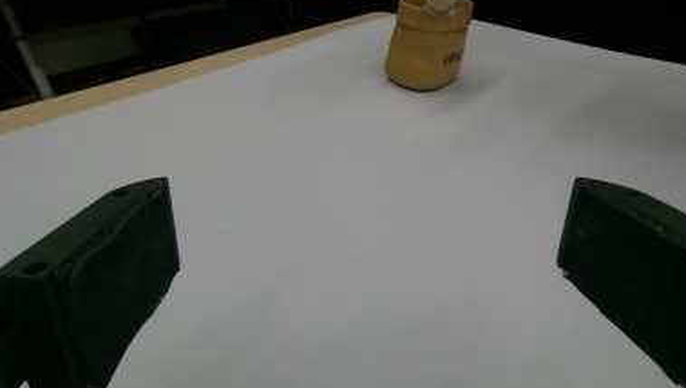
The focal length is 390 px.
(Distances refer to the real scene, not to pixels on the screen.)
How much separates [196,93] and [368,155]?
19.8cm

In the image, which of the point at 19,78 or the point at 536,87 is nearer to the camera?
the point at 536,87

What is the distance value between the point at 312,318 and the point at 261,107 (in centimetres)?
23.5

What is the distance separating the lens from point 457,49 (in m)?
0.388

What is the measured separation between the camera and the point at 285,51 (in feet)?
1.612

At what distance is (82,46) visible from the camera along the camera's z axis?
4.649ft

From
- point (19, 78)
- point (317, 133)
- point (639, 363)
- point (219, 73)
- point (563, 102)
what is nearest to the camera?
point (639, 363)

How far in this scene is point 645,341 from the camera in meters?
0.075

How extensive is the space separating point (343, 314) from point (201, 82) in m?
0.316

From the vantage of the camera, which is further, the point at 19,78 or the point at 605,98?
the point at 19,78

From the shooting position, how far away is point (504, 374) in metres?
0.174

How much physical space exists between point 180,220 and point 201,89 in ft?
0.655

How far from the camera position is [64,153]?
30.1 centimetres

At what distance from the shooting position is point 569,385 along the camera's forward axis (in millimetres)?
171

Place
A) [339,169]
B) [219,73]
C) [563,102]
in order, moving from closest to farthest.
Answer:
1. [339,169]
2. [563,102]
3. [219,73]

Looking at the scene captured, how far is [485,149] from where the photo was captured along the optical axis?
32.0 centimetres

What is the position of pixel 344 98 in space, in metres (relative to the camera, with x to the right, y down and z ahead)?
(0.002, -0.094, 0.388)

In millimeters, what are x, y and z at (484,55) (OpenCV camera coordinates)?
(179, -176, 497)

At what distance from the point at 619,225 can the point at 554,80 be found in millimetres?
424

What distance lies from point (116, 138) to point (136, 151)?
32 millimetres

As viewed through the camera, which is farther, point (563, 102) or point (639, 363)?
point (563, 102)

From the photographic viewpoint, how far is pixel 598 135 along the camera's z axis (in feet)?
1.130

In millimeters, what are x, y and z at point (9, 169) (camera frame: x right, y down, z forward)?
(-243, -18, 282)
